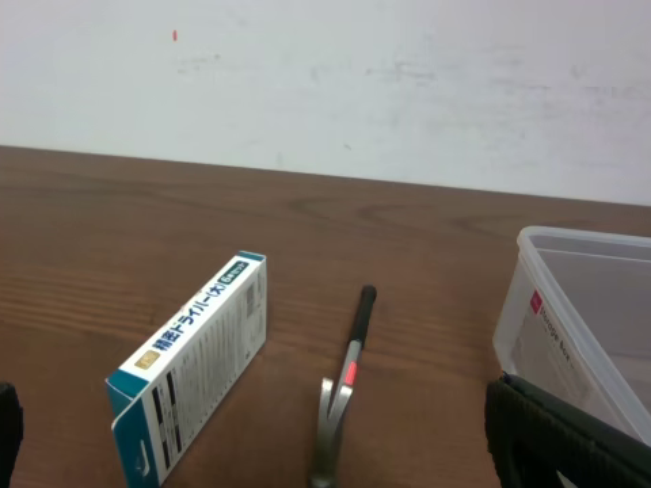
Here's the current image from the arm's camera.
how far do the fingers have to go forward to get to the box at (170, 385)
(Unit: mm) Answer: 100 mm or so.
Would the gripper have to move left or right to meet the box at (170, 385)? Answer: Left, no doubt.
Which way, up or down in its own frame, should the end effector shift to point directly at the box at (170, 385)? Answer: It's down in the gripper's frame.
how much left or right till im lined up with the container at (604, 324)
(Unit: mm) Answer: 250 mm to the right, approximately.
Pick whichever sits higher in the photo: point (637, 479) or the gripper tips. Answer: In the photo, the gripper tips appear higher than point (637, 479).
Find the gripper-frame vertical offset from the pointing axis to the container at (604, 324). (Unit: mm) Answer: It's 123 mm down in the gripper's frame.
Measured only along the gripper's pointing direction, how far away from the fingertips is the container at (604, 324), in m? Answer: Something like 0.194 m.
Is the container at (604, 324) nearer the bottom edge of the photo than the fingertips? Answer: No.
